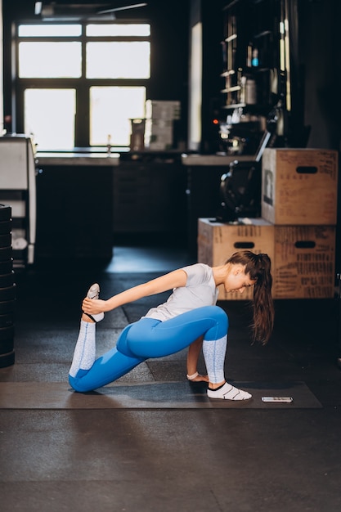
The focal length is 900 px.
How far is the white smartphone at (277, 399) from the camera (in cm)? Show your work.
Edges: (261, 399), (293, 399)
True size across the line of sight ≈ 14.9 cm
Apparent size = 293 − 261 = 32 px
Distance from the camera = focal length × true size ÷ apparent size = 900 × 14.9 ÷ 32 = 419.1 cm
